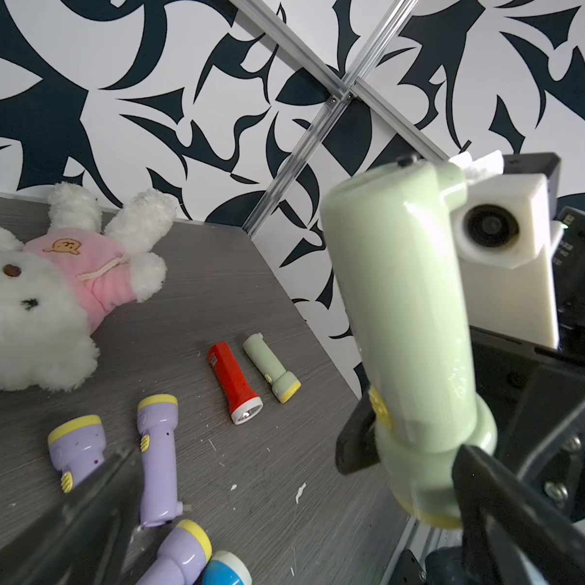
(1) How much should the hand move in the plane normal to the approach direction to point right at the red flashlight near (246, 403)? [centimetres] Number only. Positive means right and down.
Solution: -6.7, 27.4
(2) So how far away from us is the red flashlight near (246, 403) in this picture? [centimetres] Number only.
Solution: 47.4
